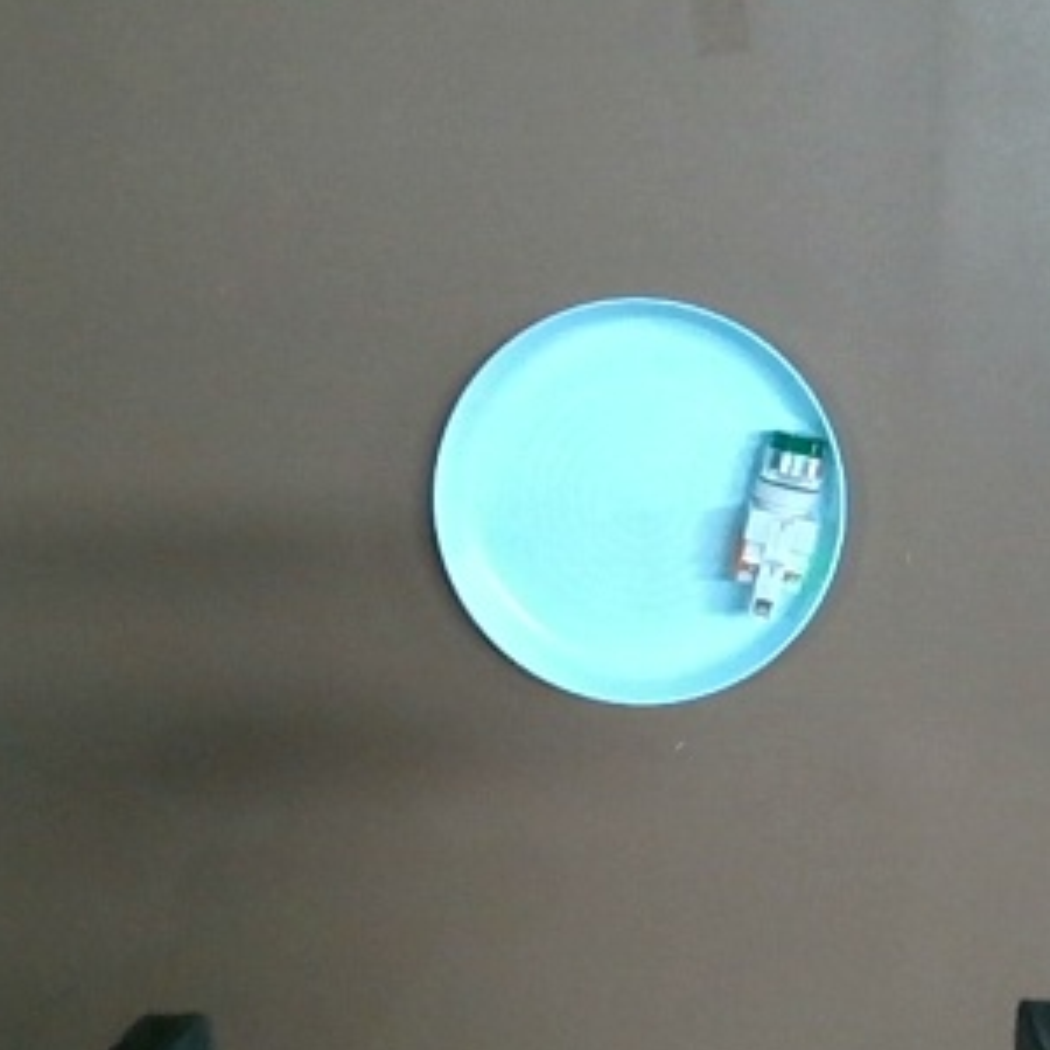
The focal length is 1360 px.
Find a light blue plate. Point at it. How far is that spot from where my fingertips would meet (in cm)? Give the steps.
Where the fingertips would meet: pixel (624, 1038), depth ≈ 16.4 cm
Light blue plate: pixel (600, 449), depth ≈ 61.8 cm
Forward = object depth - fingertip depth = 61.8 - 16.4 = 45.4 cm
Right of the fingertips ≈ -3.9 cm
Down from the fingertips ≈ -9.7 cm
Straight-line distance = √(forward² + right² + down²) = √(45.4² + (-3.9)² + (-9.7)²) = 46.6 cm
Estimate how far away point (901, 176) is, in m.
0.595
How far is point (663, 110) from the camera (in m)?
0.592
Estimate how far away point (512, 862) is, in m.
0.661
